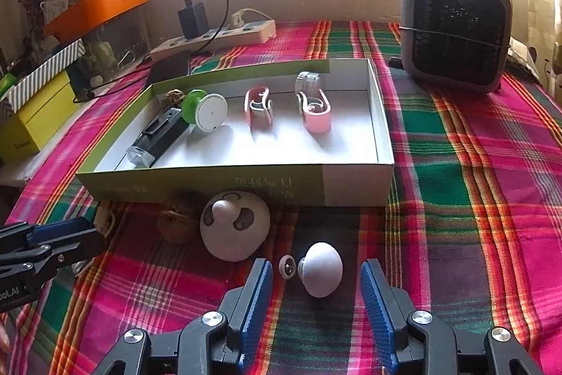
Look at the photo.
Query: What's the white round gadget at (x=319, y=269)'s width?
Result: 2.0 cm.
